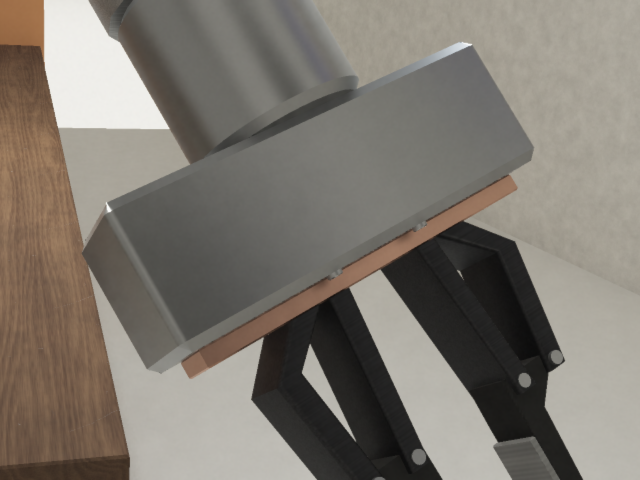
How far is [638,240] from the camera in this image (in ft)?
12.24

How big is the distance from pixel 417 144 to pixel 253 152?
0.06 m

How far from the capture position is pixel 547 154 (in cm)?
408.8

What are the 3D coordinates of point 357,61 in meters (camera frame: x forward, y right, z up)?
(5.201, 0.205, 0.977)

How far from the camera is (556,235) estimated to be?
13.435ft

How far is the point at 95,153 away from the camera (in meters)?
5.04

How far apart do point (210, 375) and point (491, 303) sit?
2563mm

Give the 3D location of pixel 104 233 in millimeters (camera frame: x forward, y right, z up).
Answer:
(258, -59, 2)

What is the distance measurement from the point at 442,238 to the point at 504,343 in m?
0.04

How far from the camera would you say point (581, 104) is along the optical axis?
12.792ft

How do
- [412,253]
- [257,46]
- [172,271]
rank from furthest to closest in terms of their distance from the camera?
[412,253] → [257,46] → [172,271]

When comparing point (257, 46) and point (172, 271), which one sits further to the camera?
point (257, 46)

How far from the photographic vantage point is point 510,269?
30.5 cm

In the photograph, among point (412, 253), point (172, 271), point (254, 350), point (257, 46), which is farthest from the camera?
point (254, 350)

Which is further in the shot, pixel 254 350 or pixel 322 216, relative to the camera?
pixel 254 350

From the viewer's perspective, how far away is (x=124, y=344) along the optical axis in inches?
116.70

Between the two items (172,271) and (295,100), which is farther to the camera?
(295,100)

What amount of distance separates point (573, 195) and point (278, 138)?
3.87 meters

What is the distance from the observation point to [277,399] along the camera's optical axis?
0.883 feet

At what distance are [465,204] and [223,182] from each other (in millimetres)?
86

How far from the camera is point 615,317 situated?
11.546 feet

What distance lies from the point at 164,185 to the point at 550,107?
155.87 inches

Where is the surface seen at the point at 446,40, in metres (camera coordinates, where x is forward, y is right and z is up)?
(4.562, 0.607, 0.957)
